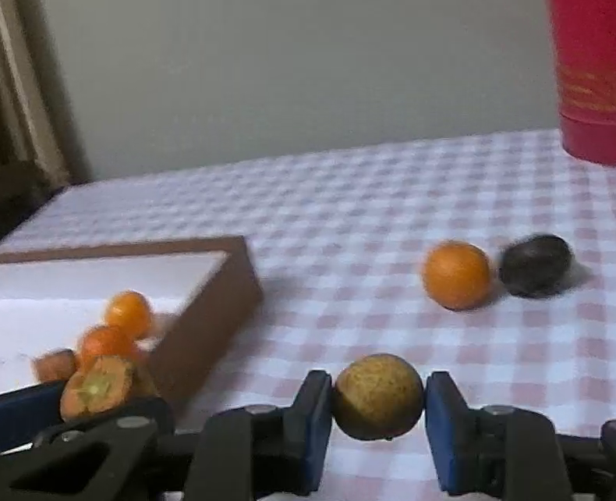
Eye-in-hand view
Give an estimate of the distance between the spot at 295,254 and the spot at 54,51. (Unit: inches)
23.2 in
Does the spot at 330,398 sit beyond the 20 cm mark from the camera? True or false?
false
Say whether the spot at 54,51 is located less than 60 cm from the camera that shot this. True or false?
false
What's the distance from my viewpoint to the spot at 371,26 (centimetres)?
58.7 cm
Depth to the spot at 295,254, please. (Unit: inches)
16.8 in
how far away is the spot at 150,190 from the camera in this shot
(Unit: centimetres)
68.1 cm
